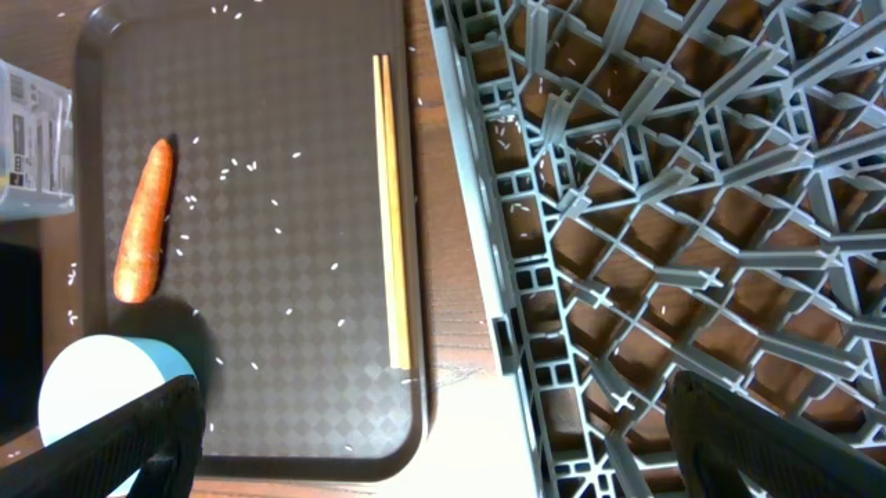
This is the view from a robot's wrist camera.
Question: Which way, left or right, should the black tray near [254, 82] be dragged across the image to reach the light-blue cup near [108, 368]?
Answer: left

Question: In the camera image, is the black tray near [254, 82] up or down from the light-blue cup near [108, 368]?
Answer: up

